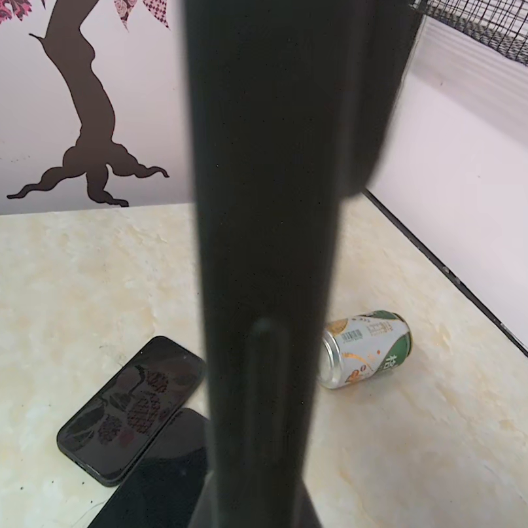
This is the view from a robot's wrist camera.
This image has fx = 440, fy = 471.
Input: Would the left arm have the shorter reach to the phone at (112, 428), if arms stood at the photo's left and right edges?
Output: yes
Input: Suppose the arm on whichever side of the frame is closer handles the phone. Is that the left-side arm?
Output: yes
